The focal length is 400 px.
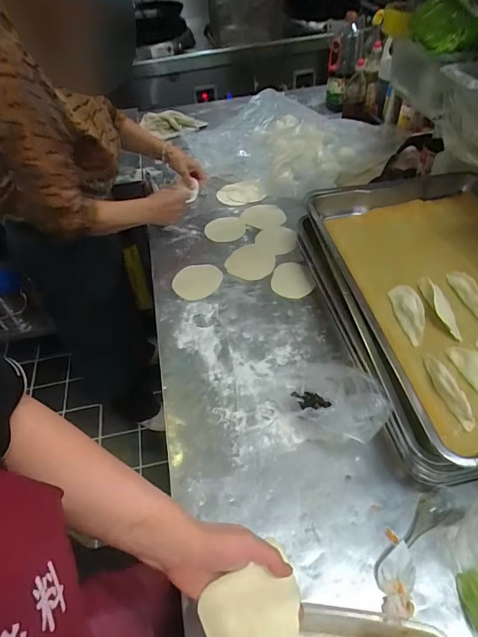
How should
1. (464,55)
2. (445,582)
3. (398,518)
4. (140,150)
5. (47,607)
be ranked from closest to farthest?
1. (47,607)
2. (445,582)
3. (398,518)
4. (464,55)
5. (140,150)

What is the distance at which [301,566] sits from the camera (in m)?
0.520

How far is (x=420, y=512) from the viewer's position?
1.808ft

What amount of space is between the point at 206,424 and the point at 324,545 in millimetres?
245

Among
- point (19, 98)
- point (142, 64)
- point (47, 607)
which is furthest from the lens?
point (142, 64)

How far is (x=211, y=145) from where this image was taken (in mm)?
1172

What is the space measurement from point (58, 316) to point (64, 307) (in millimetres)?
58

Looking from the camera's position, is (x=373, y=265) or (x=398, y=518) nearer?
(x=398, y=518)

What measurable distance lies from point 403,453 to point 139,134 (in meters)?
0.962

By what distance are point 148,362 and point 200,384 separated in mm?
905

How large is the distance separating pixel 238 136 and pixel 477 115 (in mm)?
597

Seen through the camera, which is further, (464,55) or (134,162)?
(134,162)

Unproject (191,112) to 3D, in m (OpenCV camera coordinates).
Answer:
(-0.187, -0.803, 1.554)

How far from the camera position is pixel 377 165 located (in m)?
1.085

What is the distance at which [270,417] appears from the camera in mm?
657

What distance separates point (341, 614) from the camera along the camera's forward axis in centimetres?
41.6

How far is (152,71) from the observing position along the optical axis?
2067 millimetres

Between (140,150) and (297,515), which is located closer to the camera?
(297,515)

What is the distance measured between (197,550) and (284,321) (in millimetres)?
481

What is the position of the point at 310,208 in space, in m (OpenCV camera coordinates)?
(0.147, -0.224, 0.813)

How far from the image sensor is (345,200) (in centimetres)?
82.8

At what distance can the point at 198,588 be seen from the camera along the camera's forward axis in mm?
391

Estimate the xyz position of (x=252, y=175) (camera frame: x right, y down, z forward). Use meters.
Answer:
(0.036, -0.391, 1.091)
